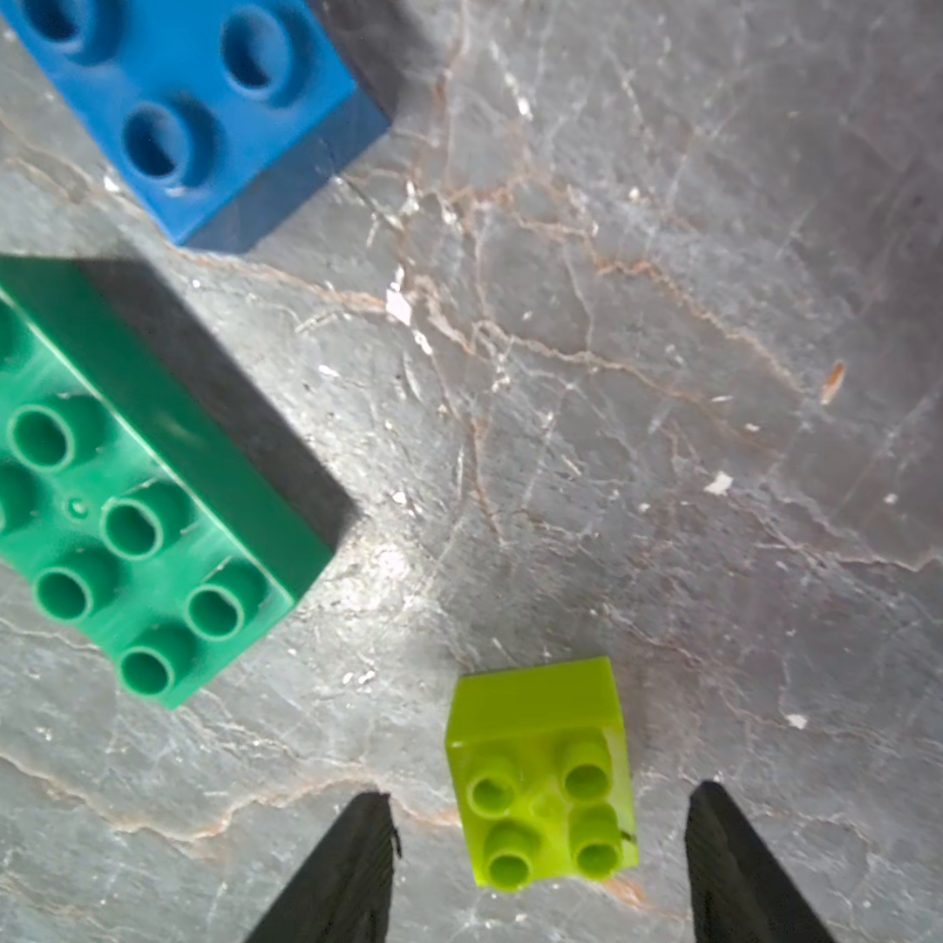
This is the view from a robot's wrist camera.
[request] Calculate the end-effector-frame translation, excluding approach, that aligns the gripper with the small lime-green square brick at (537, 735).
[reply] right: 0.000 m, up: 0.011 m
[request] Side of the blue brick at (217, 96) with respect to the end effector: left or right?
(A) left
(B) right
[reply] A
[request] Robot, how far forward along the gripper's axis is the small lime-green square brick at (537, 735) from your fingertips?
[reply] 0.011 m
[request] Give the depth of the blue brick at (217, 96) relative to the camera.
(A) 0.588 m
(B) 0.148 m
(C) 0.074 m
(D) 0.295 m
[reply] C
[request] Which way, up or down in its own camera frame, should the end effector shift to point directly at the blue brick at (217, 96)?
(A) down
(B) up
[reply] B
